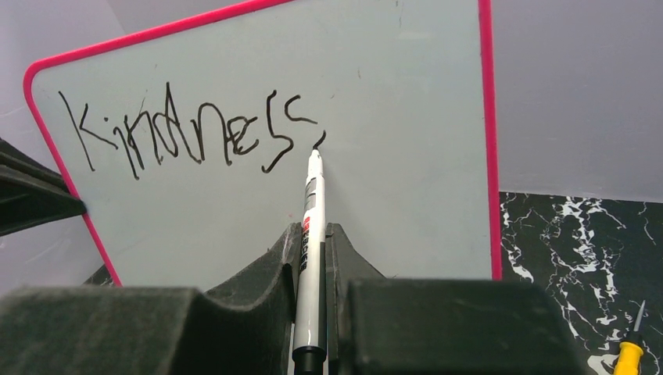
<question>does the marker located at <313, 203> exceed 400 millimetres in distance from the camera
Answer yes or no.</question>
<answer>no</answer>
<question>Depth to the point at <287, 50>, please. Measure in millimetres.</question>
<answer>185</answer>
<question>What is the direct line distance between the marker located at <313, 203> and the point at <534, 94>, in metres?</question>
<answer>0.495</answer>
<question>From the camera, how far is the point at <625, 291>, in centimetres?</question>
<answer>42.2</answer>
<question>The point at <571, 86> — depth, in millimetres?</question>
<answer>481</answer>
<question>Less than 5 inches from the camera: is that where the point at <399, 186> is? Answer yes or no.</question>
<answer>no</answer>
